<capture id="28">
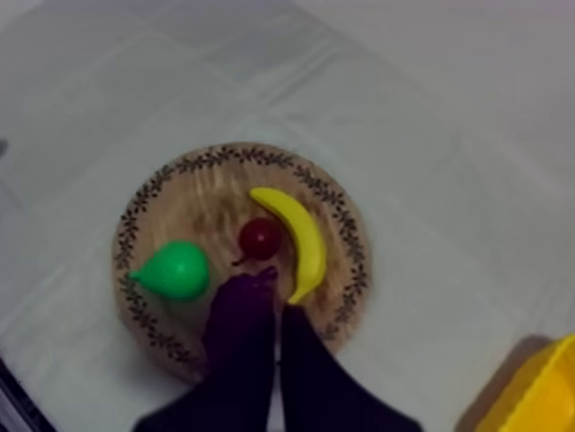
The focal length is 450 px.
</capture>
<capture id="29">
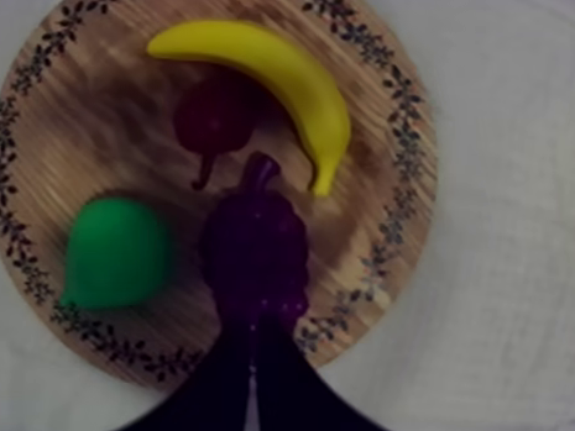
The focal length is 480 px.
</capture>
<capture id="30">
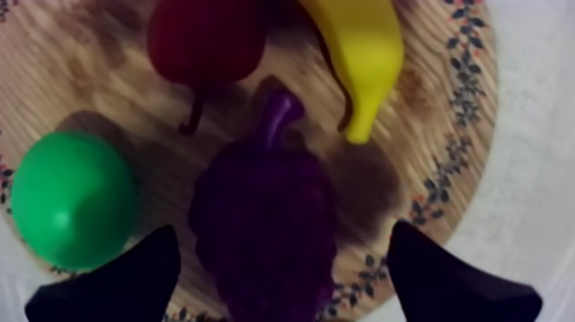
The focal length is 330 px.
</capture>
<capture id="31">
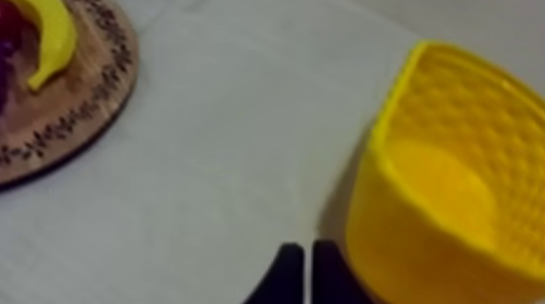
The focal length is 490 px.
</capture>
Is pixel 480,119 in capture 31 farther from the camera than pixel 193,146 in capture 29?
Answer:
Yes
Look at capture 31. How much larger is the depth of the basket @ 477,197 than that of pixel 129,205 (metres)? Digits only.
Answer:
0.090
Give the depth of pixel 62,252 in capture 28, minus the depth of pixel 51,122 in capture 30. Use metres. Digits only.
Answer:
0.379
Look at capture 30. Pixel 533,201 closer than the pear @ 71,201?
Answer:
No
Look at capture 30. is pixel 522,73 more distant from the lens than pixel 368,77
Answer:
Yes
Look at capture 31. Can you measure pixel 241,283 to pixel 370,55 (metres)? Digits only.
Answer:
0.333
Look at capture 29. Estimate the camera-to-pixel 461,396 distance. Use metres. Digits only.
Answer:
0.322
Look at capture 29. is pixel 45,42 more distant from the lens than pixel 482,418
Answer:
No
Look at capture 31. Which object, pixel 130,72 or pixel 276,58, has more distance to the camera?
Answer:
pixel 276,58
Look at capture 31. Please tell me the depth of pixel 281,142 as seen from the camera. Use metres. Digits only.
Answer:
0.419
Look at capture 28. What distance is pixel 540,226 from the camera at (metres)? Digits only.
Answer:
0.545
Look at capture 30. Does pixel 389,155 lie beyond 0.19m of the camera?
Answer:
No
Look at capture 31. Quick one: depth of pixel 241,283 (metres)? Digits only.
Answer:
0.319
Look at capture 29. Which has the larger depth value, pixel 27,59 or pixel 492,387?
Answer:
pixel 492,387
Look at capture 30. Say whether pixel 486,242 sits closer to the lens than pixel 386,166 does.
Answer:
No
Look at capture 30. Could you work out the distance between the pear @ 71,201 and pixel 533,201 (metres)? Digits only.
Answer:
0.239
